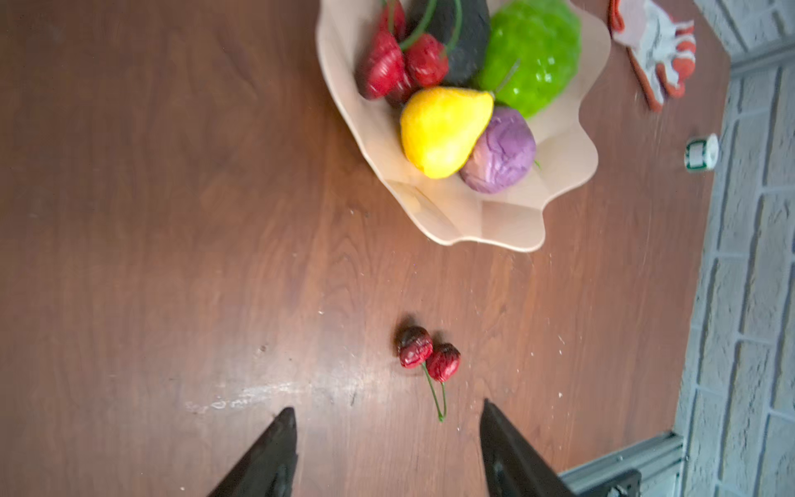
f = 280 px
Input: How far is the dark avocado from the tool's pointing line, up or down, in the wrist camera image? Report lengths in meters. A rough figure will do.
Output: 0.12 up
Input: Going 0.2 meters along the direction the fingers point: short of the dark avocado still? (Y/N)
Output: N
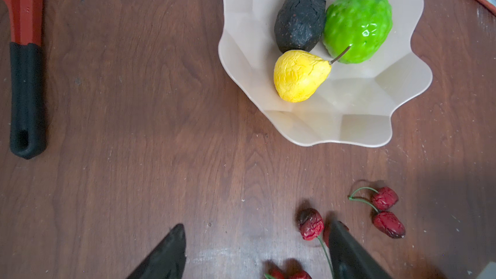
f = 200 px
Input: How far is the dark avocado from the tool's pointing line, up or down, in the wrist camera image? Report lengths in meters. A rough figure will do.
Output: 0.09 up
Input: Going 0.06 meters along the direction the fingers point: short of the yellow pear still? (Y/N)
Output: Y
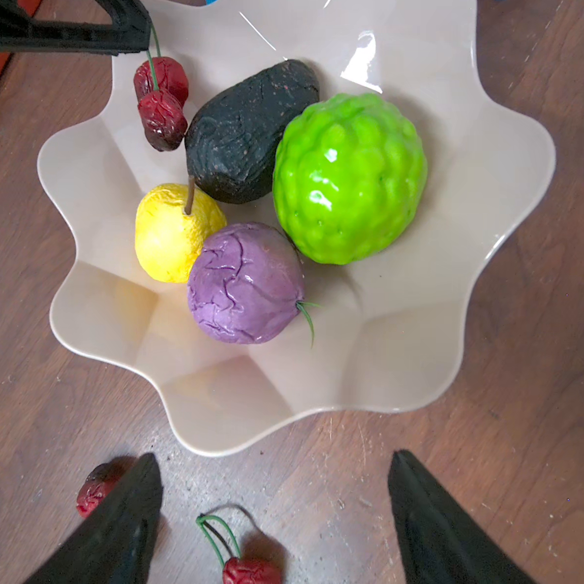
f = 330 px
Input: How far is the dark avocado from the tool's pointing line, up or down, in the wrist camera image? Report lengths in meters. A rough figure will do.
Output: 0.08 up
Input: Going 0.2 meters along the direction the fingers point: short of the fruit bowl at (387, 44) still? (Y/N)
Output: N
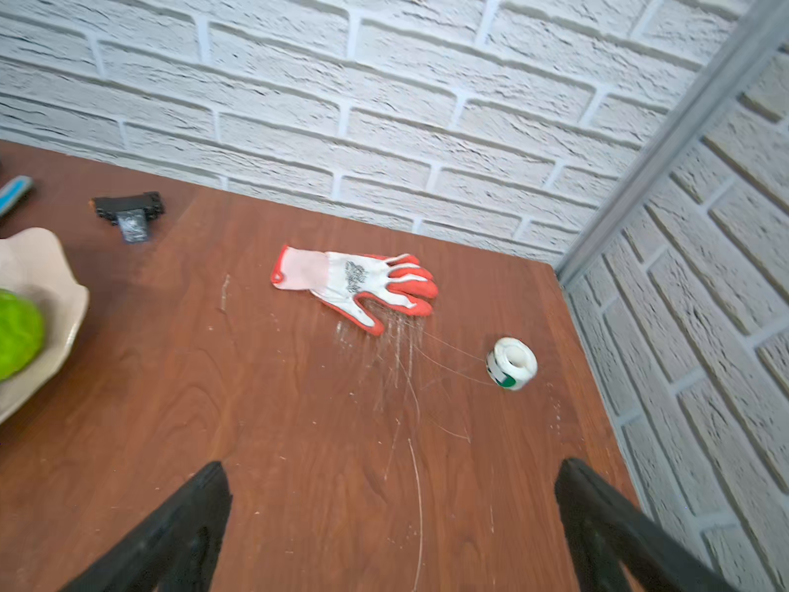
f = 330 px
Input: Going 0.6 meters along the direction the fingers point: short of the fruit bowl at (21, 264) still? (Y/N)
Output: N
